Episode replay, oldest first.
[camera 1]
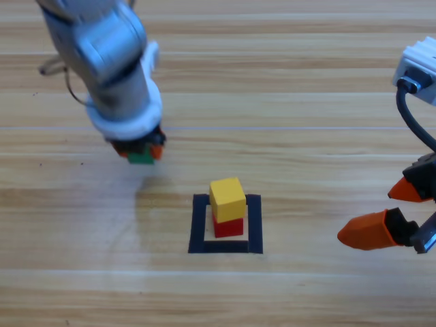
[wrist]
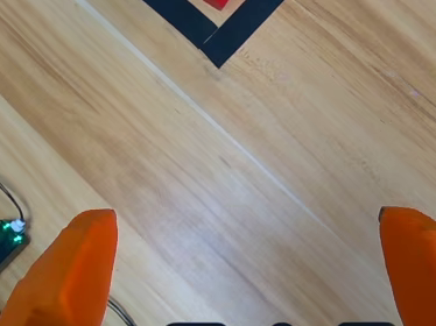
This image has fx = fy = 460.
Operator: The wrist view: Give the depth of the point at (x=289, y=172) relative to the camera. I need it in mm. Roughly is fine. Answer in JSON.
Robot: {"result_mm": 300}
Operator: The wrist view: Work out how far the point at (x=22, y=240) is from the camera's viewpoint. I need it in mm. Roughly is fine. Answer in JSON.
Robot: {"result_mm": 316}
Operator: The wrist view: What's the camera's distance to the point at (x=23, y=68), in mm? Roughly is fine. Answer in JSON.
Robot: {"result_mm": 338}
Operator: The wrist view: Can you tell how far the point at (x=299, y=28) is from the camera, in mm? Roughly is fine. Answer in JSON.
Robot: {"result_mm": 310}
